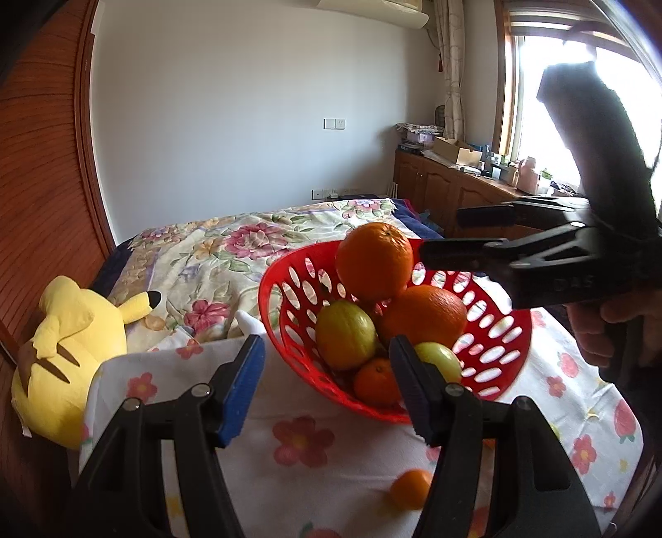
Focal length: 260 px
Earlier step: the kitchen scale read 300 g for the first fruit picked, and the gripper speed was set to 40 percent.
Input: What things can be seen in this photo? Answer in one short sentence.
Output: A red basket of fruit, a yellow plush toy, a bed with a floral cover, a wooden cabinet, a window with a curtain, and black gripper parts are in view.
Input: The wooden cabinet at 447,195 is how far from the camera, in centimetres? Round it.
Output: 156
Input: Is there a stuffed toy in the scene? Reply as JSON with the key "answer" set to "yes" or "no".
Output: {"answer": "yes"}
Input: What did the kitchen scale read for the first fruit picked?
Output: 300 g
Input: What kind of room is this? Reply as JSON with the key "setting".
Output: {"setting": "bedroom"}
